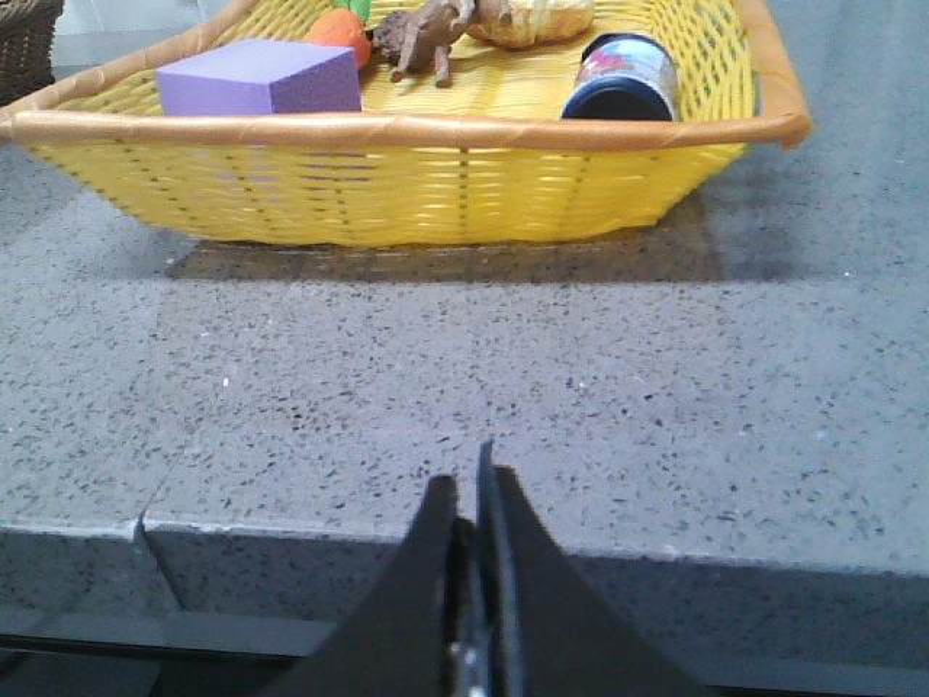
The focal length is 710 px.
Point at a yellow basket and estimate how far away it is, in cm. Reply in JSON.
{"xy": [472, 160], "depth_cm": 24.1}
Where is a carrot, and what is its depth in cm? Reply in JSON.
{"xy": [340, 28], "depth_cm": 45.3}
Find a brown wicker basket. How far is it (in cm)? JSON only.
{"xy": [31, 37], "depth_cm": 52.5}
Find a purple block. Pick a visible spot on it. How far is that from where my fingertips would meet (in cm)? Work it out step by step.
Where the fingertips would meet: at (478, 528), depth ≈ 11.7 cm
Purple block: at (250, 76), depth ≈ 28.1 cm
Ahead = object depth - fingertip depth = 28.1 - 11.7 = 16.4 cm
Right of the fingertips ≈ -8.5 cm
Down from the fingertips ≈ -13.2 cm
Total distance = √(ahead² + right² + down²) = √(16.4² + (-8.5)² + (-13.2)²) = 22.7 cm
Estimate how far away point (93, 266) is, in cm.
31.5
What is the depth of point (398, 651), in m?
0.068
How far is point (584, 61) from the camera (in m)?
0.345
